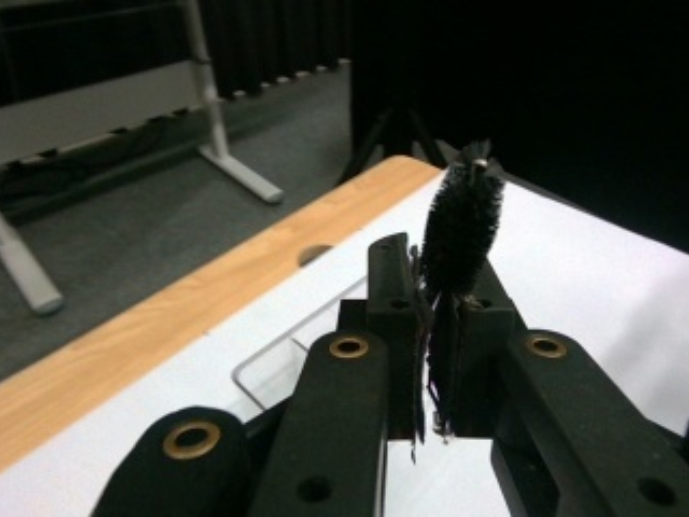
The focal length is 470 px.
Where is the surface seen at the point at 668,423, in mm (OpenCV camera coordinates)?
(246, 125, 335)

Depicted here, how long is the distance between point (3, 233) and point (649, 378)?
5.453 ft

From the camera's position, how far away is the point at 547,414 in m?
0.059

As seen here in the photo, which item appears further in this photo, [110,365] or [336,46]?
[336,46]

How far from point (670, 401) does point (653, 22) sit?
74.7cm

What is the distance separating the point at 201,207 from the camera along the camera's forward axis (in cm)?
167.7

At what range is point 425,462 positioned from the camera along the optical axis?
321 mm

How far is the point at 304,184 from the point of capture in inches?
69.92

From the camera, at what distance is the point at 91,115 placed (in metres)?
1.504

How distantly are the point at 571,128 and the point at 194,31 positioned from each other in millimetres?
1198

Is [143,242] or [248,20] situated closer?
[143,242]

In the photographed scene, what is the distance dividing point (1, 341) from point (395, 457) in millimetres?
1299

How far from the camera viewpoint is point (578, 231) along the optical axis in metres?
0.513

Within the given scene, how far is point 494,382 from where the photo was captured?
0.079m

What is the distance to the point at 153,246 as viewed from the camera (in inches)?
59.82

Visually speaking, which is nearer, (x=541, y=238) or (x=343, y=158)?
(x=541, y=238)

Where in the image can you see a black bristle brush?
[461, 227]

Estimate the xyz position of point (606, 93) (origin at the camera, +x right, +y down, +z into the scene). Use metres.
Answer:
(0.529, -0.334, 0.906)
